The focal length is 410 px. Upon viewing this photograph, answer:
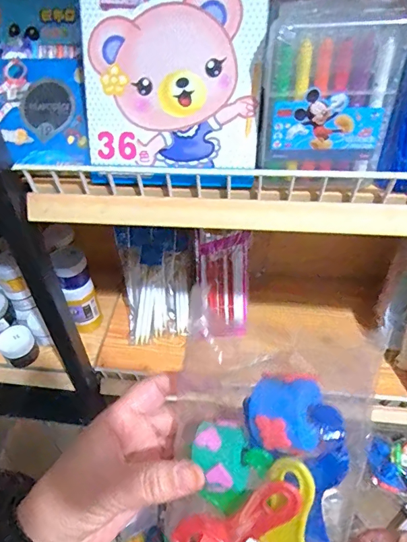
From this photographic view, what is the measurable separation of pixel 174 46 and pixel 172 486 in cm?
36.3

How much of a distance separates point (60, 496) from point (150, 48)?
37.5cm

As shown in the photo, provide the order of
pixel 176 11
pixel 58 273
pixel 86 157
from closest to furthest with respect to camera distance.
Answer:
1. pixel 176 11
2. pixel 86 157
3. pixel 58 273

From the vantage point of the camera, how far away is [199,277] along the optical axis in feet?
2.50

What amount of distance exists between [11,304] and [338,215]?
1.972ft

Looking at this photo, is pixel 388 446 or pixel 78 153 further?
pixel 388 446

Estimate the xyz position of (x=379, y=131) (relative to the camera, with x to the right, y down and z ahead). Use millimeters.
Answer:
(157, -124, 381)

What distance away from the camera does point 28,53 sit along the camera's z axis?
461 mm

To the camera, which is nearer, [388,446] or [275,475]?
[275,475]

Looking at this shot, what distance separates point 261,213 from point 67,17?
1.012 ft

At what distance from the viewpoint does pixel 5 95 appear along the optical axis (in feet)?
1.44

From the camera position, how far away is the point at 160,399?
0.926 ft

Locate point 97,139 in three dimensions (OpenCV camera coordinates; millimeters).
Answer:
(-109, -134, 415)

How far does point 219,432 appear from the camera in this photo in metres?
0.25

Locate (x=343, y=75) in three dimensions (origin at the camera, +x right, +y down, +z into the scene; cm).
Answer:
(11.8, -16.5, 36.1)

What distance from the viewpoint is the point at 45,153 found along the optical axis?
438mm

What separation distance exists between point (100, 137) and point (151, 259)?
367 millimetres

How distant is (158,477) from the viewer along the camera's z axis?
22.1 cm

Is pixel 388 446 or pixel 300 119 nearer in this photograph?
pixel 300 119

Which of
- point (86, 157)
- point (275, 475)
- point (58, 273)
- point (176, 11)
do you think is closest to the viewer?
point (275, 475)

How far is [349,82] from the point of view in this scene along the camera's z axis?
1.192ft

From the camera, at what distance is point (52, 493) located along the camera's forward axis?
0.23 metres

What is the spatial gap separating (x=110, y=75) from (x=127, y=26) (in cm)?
4.4
